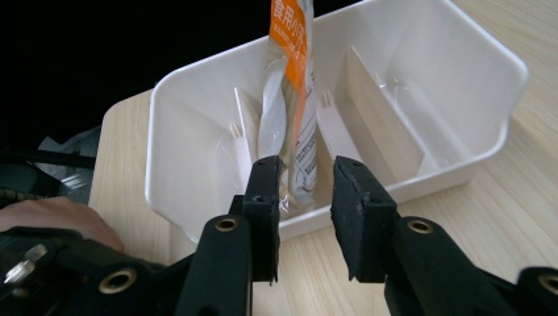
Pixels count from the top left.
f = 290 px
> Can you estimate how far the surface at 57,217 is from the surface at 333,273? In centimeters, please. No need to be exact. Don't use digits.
eighteen centimetres
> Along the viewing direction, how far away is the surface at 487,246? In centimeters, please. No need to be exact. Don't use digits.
nineteen centimetres
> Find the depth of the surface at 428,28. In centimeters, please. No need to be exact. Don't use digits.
twenty-three centimetres
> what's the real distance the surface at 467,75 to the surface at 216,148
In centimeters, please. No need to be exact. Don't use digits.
twenty-three centimetres
